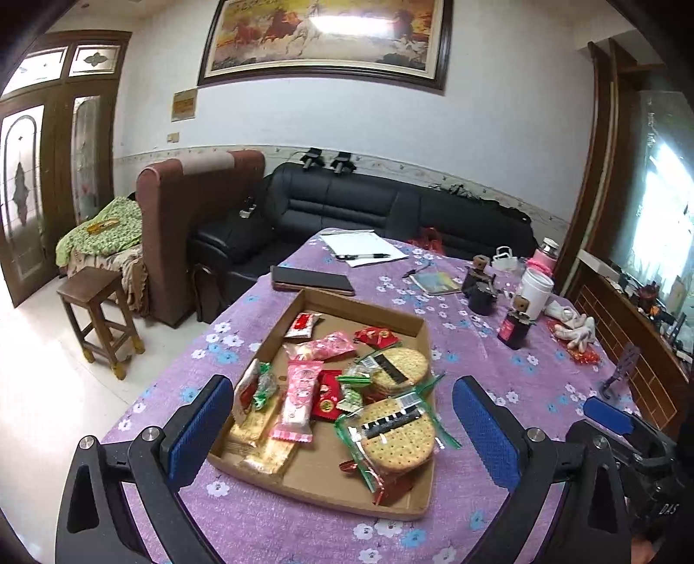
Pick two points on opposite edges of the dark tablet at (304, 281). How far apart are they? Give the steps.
Physical size ~ 15.7 cm
Opposite edges: (271, 277), (352, 287)
Apparent size = sqrt((352 - 271)**2 + (287 - 277)**2) = 82 px
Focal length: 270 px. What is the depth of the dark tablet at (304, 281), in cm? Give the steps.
Distance from the camera = focal length * physical size / apparent size = 270 * 15.7 / 82 = 51.7 cm
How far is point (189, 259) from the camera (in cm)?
128.0
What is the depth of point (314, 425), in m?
0.26
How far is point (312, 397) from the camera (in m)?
0.26
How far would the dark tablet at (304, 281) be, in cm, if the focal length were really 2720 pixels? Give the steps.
Distance from the camera = focal length * physical size / apparent size = 2720 * 15.7 / 82 = 520.8 cm
